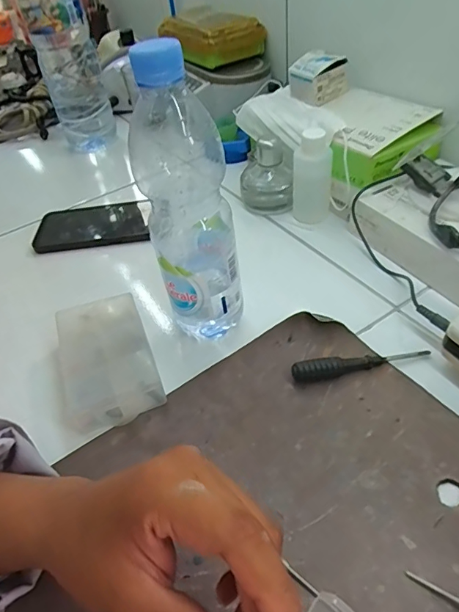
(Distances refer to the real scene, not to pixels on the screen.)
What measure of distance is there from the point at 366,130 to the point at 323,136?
2.35 inches

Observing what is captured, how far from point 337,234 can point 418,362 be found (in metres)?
0.20

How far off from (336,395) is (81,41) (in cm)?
60.7

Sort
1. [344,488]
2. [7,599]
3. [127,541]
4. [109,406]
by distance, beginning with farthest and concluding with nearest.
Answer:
[109,406] > [344,488] > [7,599] > [127,541]

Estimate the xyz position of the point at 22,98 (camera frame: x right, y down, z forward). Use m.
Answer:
(-0.413, -0.413, 0.886)

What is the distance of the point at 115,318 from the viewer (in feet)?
1.33

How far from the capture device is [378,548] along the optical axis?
277 mm

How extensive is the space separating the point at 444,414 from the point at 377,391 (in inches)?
1.98

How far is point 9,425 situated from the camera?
29.9 centimetres

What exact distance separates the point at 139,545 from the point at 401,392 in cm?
24.7

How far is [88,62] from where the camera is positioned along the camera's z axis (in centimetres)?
67.6

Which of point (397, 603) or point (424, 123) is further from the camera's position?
point (424, 123)

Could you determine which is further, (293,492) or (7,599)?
(293,492)

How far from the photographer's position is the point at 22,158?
820 mm

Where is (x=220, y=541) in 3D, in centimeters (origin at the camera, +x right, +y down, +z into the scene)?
(-0.3, 8.8, 16.6)

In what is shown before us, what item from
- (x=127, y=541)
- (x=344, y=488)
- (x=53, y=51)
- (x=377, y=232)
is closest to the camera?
(x=127, y=541)

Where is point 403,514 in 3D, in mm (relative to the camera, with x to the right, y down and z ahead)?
(114, 136, 290)

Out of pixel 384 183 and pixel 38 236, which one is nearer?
pixel 384 183

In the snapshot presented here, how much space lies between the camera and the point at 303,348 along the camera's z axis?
1.297 ft

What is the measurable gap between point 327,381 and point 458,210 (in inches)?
8.71

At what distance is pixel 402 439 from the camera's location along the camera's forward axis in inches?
12.87

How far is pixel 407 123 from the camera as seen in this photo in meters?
0.48

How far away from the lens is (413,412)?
34.1 centimetres
